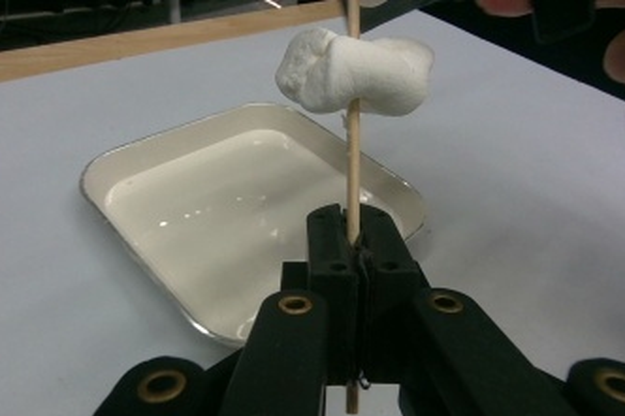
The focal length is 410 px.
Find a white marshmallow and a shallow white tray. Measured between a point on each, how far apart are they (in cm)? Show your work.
White marshmallow: pixel (337, 68), depth ~ 10.1 cm
Shallow white tray: pixel (206, 192), depth ~ 24.3 cm
Difference across the image ~ 7.0 cm
Depth difference = 24.3 - 10.1 = 14.2 cm
Distance = sqrt(difference across the image**2 + depth difference**2) = sqrt(7.0**2 + 14.2**2) = 15.8 cm
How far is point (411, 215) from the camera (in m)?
0.241
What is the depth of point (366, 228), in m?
0.095
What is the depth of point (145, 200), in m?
0.232
